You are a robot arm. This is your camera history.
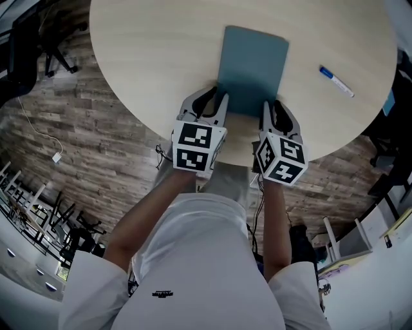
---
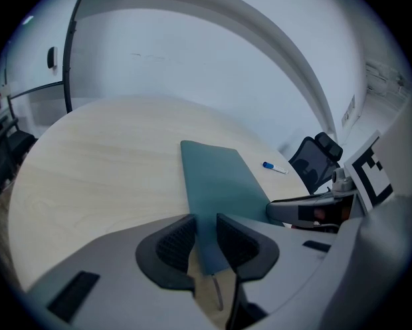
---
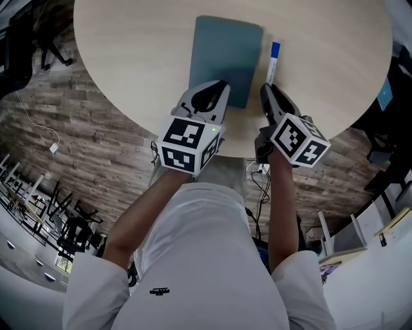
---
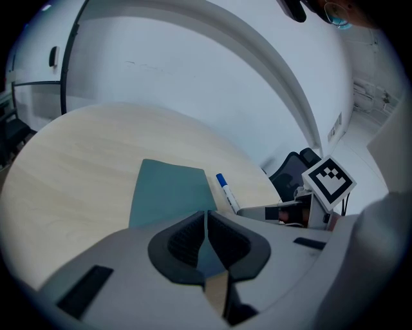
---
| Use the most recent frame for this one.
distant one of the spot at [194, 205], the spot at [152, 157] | The spot at [152, 157]. |
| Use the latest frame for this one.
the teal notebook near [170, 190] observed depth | 179 mm. |
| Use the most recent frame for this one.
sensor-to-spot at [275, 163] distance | 1350 mm. |
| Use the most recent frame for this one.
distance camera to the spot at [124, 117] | 307 mm. |
